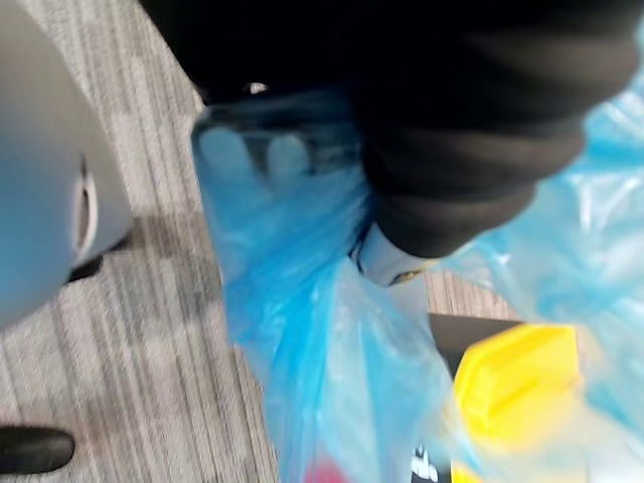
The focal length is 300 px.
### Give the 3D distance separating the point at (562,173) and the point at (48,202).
about 0.218 m

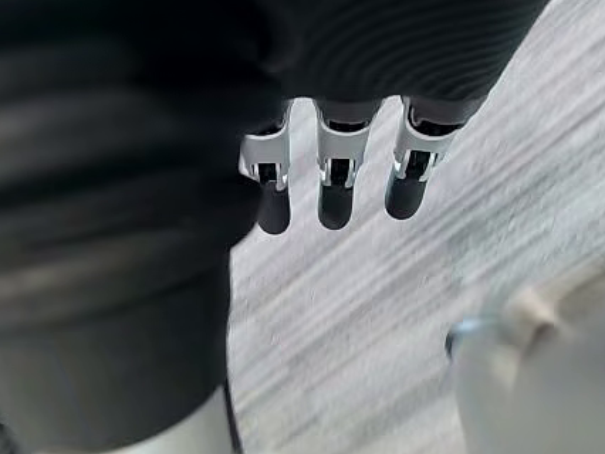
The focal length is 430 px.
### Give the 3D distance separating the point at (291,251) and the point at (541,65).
about 0.404 m

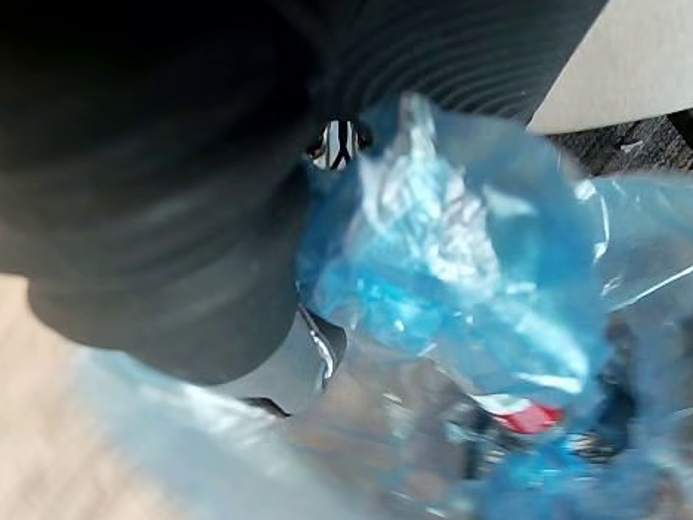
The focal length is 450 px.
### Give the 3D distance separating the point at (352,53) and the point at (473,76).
about 0.030 m

